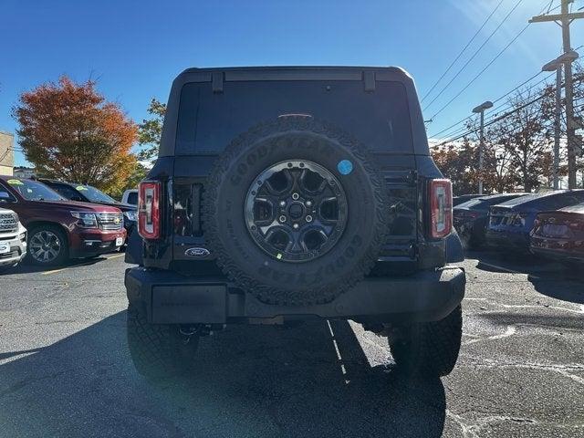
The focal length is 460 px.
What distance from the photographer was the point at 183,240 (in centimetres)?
274

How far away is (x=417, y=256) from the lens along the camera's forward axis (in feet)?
9.06

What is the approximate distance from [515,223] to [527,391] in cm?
680

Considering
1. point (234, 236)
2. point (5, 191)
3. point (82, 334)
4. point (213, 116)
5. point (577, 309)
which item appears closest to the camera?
point (234, 236)

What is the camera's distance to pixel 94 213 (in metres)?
9.05

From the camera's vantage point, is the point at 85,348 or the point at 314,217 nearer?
the point at 314,217

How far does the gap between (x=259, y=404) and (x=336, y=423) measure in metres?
0.54

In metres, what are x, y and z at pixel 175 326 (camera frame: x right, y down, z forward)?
(-0.76, 0.70, 3.00)

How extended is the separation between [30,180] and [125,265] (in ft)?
9.48

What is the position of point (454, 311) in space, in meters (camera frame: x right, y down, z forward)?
(1.10, 0.62, 3.08)

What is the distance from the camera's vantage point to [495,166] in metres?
27.6

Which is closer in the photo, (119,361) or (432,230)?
(432,230)

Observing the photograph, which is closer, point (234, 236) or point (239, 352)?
point (234, 236)

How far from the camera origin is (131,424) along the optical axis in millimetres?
2691

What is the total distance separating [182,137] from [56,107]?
22.0 metres

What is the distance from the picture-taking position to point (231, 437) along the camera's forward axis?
255 cm

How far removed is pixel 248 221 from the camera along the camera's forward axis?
8.20 ft

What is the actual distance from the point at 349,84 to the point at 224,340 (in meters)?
2.60

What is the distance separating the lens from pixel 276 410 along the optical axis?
9.50ft

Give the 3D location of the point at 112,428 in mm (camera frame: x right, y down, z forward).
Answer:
(-1036, 1210, 2641)

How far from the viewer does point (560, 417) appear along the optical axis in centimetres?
276

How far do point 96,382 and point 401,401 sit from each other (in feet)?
7.02

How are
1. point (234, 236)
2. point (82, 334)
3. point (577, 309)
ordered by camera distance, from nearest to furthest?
point (234, 236) → point (82, 334) → point (577, 309)
